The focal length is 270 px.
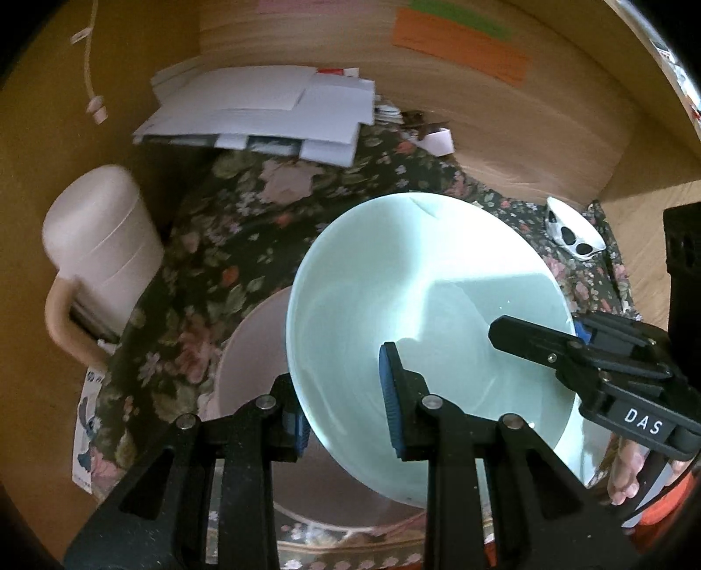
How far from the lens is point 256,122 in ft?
0.562

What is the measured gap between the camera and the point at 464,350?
0.460 ft

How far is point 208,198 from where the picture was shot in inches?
9.22

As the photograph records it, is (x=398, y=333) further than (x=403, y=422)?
Yes

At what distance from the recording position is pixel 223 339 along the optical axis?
0.196m

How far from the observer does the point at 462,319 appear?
5.81 inches

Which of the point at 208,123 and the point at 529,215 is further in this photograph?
the point at 529,215

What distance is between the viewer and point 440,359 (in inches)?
5.38

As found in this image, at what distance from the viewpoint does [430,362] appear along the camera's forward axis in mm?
135

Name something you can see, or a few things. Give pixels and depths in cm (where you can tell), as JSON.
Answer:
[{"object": "small white patterned bowl", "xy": [574, 232]}, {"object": "pale green plate", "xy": [420, 289], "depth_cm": 15.1}, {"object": "pink lidded mug", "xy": [96, 254]}, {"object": "pink plate", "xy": [249, 350], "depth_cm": 13.9}]

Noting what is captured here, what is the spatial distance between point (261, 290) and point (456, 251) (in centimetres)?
16.5

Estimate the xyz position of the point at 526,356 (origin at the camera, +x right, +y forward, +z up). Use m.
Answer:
(0.089, 0.111, -0.037)

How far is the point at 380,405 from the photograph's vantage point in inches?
4.71

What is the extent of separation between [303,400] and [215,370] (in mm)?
142

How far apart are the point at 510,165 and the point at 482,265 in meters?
0.362

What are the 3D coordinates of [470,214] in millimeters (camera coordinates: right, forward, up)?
(67, 135, 38)

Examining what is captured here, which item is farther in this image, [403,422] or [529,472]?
[403,422]

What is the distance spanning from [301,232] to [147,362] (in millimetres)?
195
